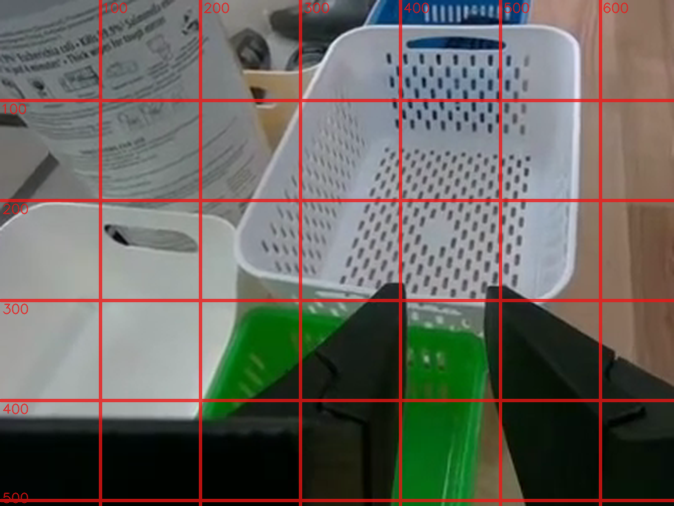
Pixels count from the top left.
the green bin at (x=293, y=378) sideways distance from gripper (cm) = 2 to the left
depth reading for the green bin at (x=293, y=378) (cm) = 7
